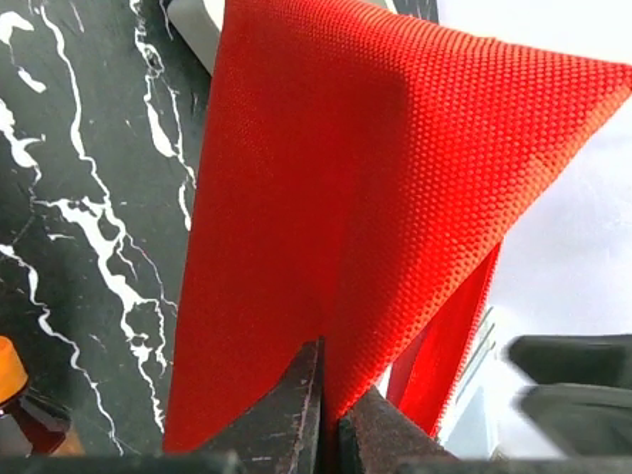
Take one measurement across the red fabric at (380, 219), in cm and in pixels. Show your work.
Real size ≈ 7.9 cm
Endpoints: (326, 423), (434, 24)
Size in the image = √((434 − 326)² + (423 − 24)²) = 413 px
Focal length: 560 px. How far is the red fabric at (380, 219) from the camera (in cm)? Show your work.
Distance = focal length × real size / size in the image = 560 × 7.9 / 413 = 10.7 cm
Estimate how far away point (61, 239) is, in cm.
23.9
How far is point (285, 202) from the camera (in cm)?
13.9
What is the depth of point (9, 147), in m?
0.217
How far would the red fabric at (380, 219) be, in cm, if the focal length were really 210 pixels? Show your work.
Distance = focal length × real size / size in the image = 210 × 7.9 / 413 = 4.0 cm
